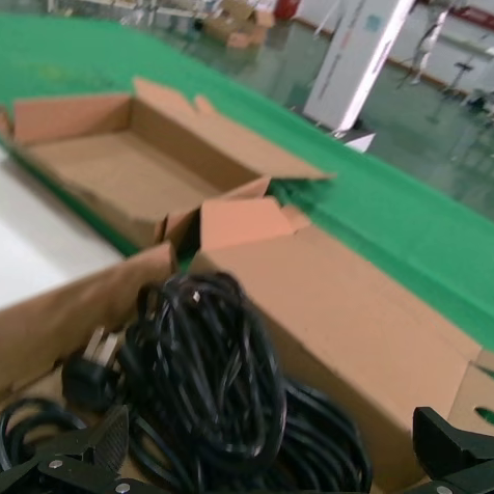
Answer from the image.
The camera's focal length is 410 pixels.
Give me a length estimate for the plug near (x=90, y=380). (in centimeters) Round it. 6
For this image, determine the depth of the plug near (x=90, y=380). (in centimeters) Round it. 26
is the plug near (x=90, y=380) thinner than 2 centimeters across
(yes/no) no
